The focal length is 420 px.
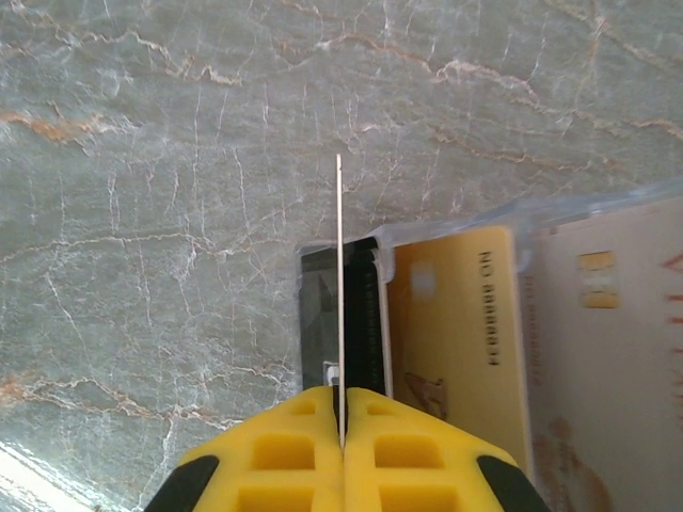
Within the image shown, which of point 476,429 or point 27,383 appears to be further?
point 27,383

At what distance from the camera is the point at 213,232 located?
0.515ft

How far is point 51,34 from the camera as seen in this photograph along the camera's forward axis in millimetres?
164

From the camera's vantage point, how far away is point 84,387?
0.494 feet

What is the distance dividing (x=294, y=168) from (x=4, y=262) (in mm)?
114

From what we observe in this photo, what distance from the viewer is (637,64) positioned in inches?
6.60

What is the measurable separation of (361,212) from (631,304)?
0.097m

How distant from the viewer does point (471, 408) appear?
9.3 centimetres

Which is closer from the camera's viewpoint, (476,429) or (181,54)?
(476,429)

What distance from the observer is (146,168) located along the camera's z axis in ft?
0.522

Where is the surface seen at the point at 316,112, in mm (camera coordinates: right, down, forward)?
(-11, -55, 163)

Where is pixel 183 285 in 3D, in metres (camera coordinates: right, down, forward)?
(-0.061, 0.012, 0.155)

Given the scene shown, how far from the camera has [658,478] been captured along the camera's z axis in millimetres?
75

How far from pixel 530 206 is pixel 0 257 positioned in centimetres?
20.2

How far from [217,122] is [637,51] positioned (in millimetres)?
172

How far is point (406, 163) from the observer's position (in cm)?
16.1

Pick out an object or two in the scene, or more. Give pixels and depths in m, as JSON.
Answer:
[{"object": "counter", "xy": [160, 213], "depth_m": 0.157}]

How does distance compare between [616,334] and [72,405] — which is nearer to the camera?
[616,334]
